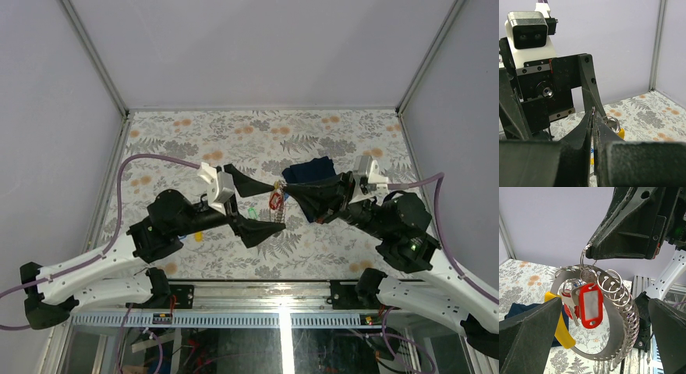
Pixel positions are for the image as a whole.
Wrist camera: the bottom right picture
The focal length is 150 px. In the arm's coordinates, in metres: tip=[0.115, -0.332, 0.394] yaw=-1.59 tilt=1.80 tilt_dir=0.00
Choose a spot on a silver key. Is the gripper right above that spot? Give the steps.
Silver key: pixel (571, 307)
Where the gripper would land: (604, 301)
Error right in the image ≈ -0.033 m
Error up in the image ≈ -0.003 m
Image right, in the arm's axes = (cos(yaw), sin(yaw)) = (cos(-1.59), sin(-1.59)) = (-0.019, -1.000)
Image up, in the arm's axes = (-sin(yaw), cos(yaw)) = (1.000, -0.019)
Move = error right × image right + error up × image up = -0.033 × (-0.019, -1.000) + (-0.003) × (1.000, -0.019) = (-0.002, 0.033) m
New position = tip + move = (0.115, -0.332) + (-0.002, 0.033) = (0.113, -0.299) m
Length of the move = √((-0.002)² + 0.033²) = 0.033 m
Lined up (within 0.02 m)? 0.033 ≥ 0.02, so no
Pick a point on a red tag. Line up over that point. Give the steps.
Red tag: pixel (590, 304)
Where the gripper would land: (604, 301)
Error right in the image ≈ -0.013 m
Error up in the image ≈ -0.007 m
Image right, in the arm's axes = (cos(yaw), sin(yaw)) = (cos(-1.59), sin(-1.59)) = (-0.019, -1.000)
Image up, in the arm's axes = (-sin(yaw), cos(yaw)) = (1.000, -0.019)
Move = error right × image right + error up × image up = -0.013 × (-0.019, -1.000) + (-0.007) × (1.000, -0.019) = (-0.007, 0.013) m
New position = tip + move = (0.115, -0.332) + (-0.007, 0.013) = (0.108, -0.319) m
Length of the move = √((-0.007)² + 0.013²) = 0.015 m
Lined up already (within 0.02 m)? 0.015 < 0.02, so yes
